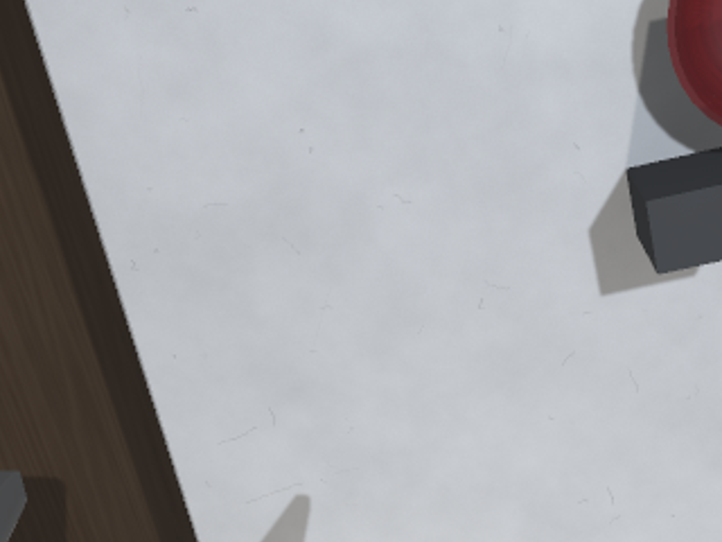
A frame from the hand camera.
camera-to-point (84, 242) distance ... 721 millimeters.
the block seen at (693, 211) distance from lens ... 372 millimeters.
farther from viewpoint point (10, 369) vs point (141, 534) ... Point (141, 534).
